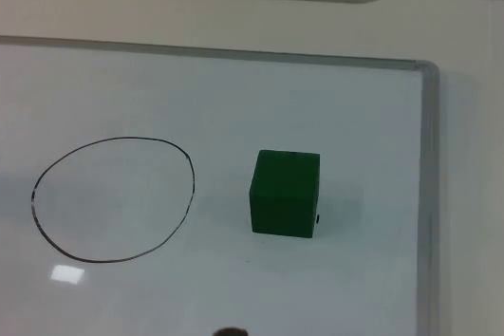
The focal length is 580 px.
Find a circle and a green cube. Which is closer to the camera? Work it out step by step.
Circle: at (110, 201), depth ≈ 50.2 cm
Green cube: at (284, 192), depth ≈ 42.7 cm
Depths: 42.7 < 50.2
Closer to the camera: green cube
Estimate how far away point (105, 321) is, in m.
0.42
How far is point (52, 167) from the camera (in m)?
0.54
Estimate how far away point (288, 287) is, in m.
0.43
